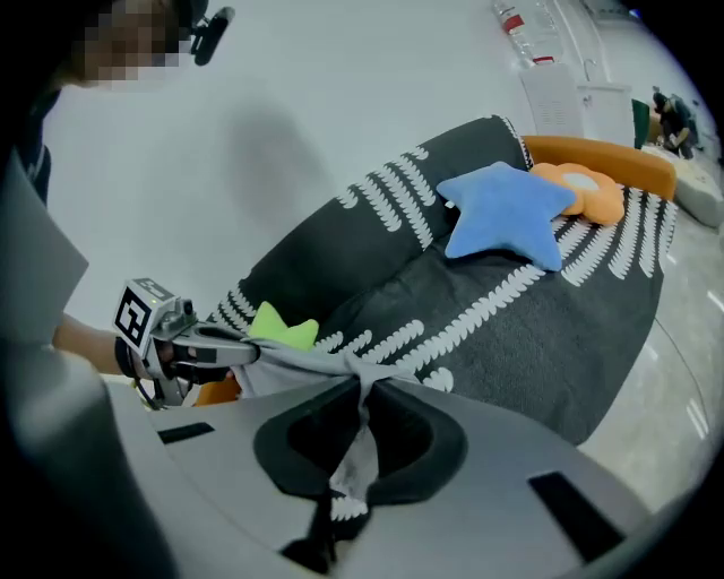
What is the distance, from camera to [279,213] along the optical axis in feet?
1.593

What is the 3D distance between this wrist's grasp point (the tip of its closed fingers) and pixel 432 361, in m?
0.231

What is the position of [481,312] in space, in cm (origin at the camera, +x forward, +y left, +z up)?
(28.3, -21.8, -4.6)

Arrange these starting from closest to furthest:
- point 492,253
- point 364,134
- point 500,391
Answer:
1. point 500,391
2. point 492,253
3. point 364,134

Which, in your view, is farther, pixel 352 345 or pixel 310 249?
pixel 310 249

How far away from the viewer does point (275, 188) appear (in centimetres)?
44.8

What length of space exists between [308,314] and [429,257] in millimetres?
419

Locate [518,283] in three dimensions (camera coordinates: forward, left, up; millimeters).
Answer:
(260, -291, 9)

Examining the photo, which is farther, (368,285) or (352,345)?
(368,285)

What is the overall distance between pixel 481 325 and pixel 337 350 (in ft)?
1.083

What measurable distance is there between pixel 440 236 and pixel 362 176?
30.8 centimetres

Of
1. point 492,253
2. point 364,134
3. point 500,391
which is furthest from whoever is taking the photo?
point 364,134

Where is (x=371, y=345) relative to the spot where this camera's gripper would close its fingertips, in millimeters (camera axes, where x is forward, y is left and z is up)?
(272, -23, -78)

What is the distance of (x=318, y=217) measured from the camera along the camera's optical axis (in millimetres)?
469

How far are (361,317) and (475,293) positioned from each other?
28.8 cm

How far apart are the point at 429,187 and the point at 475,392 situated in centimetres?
53.8

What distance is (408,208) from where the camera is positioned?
0.482 metres

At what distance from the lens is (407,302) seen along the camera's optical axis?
0.413m

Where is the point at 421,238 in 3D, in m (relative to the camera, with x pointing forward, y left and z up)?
(0.522, -0.181, 0.161)

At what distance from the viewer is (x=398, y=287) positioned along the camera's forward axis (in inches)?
18.39

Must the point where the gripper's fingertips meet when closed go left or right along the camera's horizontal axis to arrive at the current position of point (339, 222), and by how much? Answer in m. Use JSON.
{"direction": "left", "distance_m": 0.065}

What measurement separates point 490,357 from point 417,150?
581mm

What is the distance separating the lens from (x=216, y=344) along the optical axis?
0.156m

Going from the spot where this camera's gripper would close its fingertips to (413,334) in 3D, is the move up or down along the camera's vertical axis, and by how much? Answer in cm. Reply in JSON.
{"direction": "down", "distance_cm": 4.2}

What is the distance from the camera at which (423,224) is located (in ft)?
1.658

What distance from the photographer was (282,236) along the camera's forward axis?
0.515m
